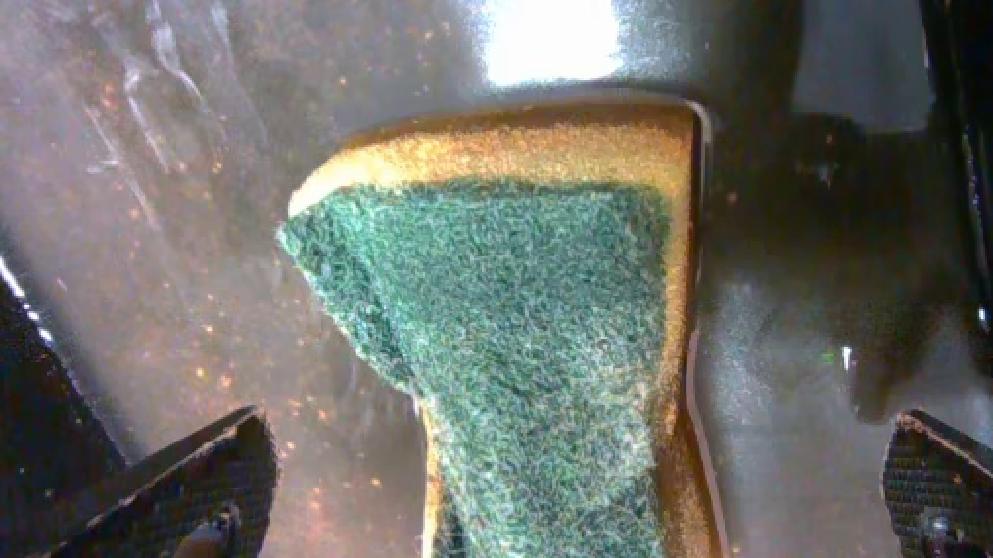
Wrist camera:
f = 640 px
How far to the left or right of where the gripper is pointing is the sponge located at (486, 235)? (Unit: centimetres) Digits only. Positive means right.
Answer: -1.2
